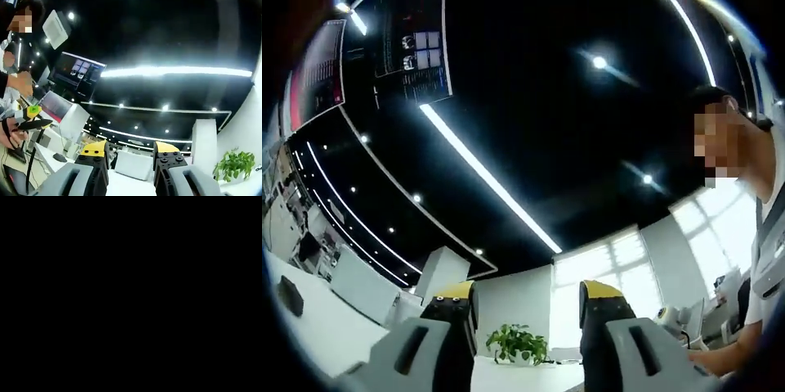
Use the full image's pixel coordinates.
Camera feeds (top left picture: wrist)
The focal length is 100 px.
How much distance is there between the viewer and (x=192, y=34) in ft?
4.580

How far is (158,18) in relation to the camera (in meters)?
1.419

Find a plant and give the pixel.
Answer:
(234, 164)

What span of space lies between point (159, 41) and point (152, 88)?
135.9cm

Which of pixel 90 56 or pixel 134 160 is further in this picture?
pixel 90 56

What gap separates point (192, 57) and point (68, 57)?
7.267 feet

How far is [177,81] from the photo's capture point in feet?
7.823

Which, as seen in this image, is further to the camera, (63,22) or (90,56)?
(90,56)

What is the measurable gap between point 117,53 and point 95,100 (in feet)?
8.742

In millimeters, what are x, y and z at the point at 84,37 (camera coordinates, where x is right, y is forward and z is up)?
(-1254, 2185, 1601)

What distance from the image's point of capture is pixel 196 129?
2639 mm

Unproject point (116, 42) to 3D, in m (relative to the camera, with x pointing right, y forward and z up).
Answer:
(-0.334, 2.131, 1.313)

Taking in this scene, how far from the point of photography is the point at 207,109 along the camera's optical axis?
99.66 inches

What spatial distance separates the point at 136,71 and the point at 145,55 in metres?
0.446

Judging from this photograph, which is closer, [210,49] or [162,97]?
[210,49]

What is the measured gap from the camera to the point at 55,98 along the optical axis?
768 mm

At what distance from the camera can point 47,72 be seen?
120.8 cm

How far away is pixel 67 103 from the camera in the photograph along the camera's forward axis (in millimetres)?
783
